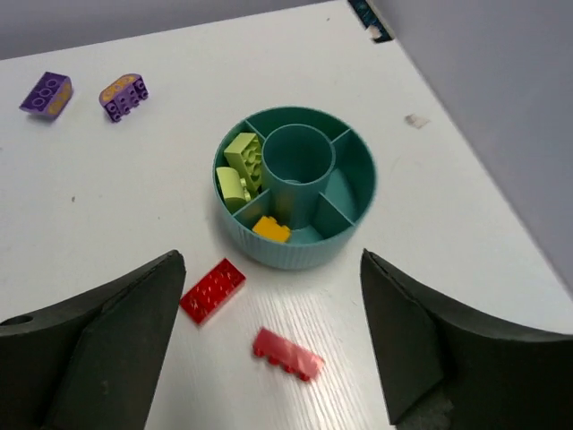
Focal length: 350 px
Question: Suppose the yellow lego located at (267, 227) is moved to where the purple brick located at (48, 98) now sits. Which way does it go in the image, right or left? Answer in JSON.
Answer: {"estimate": "left"}

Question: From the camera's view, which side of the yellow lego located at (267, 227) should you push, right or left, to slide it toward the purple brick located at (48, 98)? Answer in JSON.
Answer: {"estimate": "right"}

